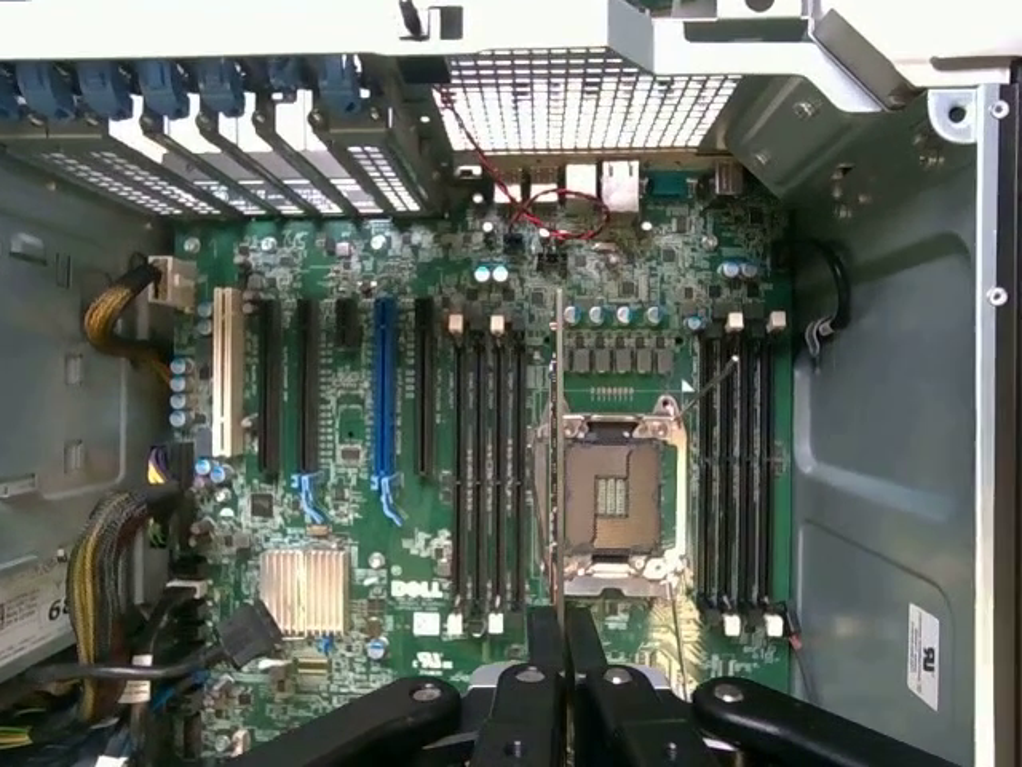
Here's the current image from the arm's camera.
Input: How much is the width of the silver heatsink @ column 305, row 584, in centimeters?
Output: about 4.5 cm
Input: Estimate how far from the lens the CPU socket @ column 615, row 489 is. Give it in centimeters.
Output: about 32.2 cm
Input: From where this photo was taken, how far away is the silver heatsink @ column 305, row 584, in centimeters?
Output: about 32.1 cm
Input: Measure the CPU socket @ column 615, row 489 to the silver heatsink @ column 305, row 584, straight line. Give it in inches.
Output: about 6.5 in
